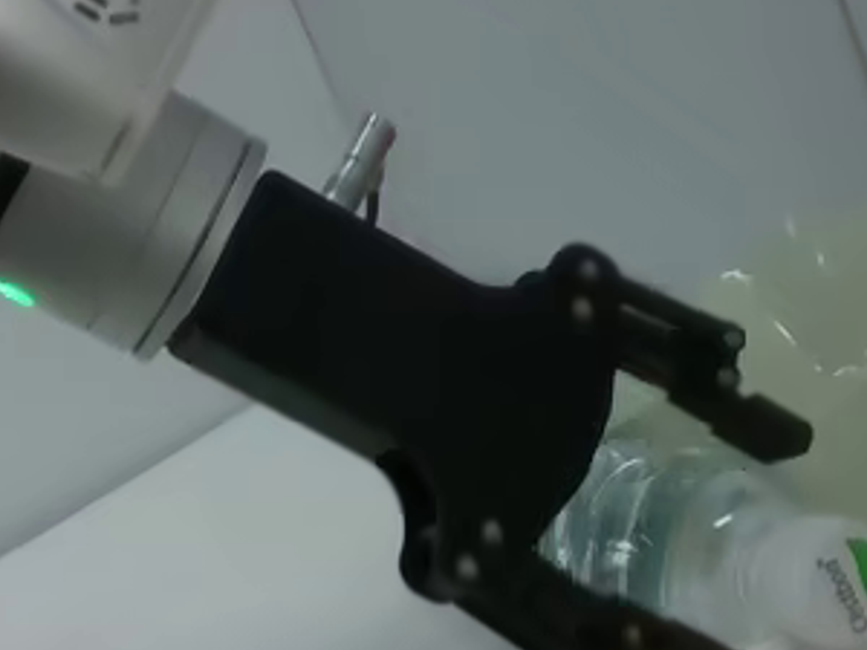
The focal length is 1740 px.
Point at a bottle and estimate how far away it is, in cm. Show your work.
Position in the image: (686, 535)
Opposite edges: (692, 625), (770, 487)
Size in pixels = sqrt((770 - 692)^2 + (625 - 487)^2) = 159 px
True size ≈ 4.0 cm
Depth = focal length * true size / size in pixels = 1740 * 4.0 / 159 = 43.8 cm
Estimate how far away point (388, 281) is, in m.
0.388
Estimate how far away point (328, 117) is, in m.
1.001
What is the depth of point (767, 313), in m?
0.640
